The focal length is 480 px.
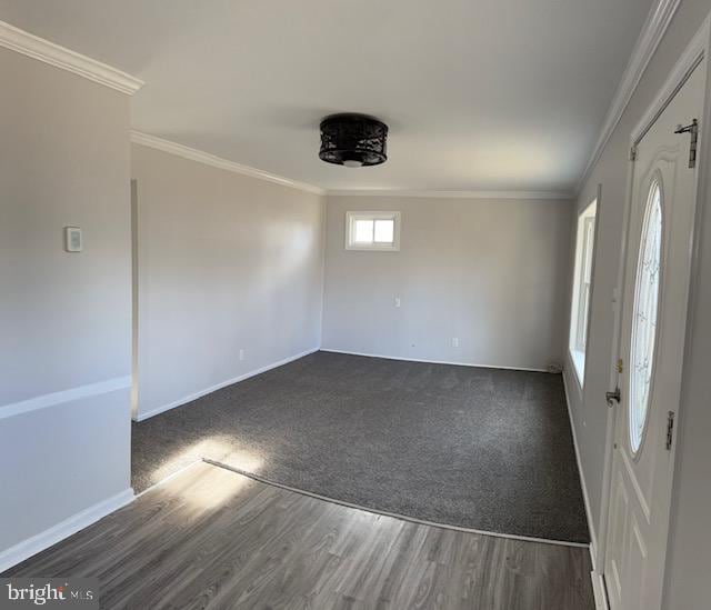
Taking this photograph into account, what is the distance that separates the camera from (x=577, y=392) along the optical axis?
405 cm

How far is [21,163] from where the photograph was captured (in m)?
2.15

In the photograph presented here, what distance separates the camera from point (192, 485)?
3.04 meters

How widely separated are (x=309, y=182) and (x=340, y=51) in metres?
4.17

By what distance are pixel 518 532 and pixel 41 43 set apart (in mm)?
3358

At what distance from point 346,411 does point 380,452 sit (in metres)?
0.99

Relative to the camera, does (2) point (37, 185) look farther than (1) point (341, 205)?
No

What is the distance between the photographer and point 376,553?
2400 mm

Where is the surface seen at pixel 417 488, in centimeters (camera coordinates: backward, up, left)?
(-307, -118, -40)

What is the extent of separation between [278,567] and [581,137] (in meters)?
3.32

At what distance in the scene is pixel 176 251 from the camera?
435cm

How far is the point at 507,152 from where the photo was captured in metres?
3.97

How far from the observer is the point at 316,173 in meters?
5.47

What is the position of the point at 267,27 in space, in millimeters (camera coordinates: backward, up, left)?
(-1941, 1134, 360)

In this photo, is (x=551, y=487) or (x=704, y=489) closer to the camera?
(x=704, y=489)

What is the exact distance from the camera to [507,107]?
2799 millimetres

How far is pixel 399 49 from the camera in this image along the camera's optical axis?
2.09m

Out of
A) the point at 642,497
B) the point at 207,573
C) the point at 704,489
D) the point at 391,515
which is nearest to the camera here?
the point at 704,489

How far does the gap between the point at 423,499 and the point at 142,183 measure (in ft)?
10.7

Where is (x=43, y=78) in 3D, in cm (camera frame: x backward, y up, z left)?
(-221, 105, 144)

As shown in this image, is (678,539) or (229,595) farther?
(229,595)

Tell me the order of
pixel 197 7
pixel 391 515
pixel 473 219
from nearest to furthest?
pixel 197 7 → pixel 391 515 → pixel 473 219

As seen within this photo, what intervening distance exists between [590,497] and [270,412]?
2.73 meters
